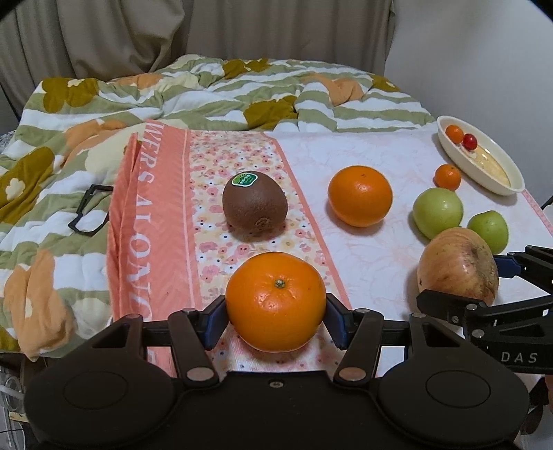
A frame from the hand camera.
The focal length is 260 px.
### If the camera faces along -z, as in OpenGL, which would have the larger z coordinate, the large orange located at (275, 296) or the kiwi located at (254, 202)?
The large orange

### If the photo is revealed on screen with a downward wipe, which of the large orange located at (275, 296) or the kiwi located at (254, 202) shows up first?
The kiwi

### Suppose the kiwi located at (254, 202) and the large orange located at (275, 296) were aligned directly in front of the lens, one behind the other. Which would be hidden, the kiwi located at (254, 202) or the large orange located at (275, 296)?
The kiwi

